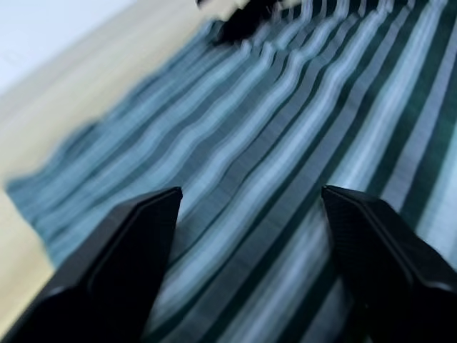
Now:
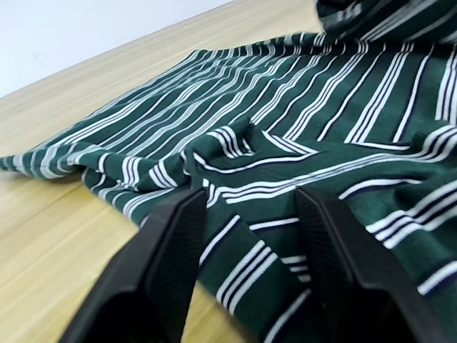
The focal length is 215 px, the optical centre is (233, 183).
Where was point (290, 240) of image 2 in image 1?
moved
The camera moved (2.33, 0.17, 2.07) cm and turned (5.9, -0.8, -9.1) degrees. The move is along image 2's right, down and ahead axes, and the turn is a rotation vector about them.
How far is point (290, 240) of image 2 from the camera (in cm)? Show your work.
In image 1: it moved, so can't triangulate
Estimated depth ≈ 9.1 cm
